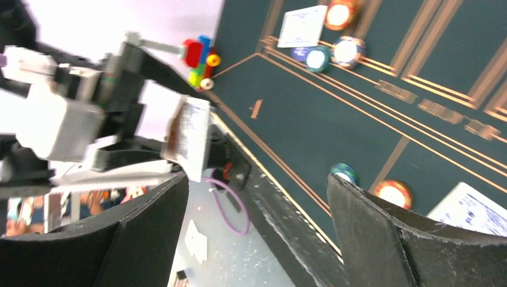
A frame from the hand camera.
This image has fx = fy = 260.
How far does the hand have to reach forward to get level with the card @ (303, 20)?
For the fingertips to be even with the card @ (303, 20), the arm must advance 14.6 in.
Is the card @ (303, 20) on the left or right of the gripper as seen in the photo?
Relative to my fingers, the card @ (303, 20) is on my right.
